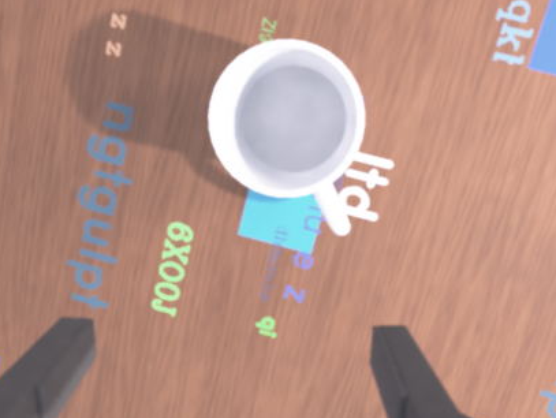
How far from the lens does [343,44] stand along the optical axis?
0.295 m

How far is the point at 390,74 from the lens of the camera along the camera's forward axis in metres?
0.297

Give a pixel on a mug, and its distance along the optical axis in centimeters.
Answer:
(288, 122), 30.5 centimeters

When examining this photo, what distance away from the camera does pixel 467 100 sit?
0.296m

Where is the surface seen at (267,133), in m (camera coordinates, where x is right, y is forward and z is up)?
(-0.008, 0.308, 0.054)

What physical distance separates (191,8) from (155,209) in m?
0.147

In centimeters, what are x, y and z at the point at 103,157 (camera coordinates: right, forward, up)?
(-13.0, 32.6, 3.9)

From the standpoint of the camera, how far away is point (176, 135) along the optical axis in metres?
0.318

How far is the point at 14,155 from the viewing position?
33.1 centimetres

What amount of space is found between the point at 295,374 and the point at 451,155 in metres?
0.202

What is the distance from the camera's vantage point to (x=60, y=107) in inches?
12.63

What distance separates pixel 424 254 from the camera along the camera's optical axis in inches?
12.63

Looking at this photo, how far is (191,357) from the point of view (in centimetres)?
35.3
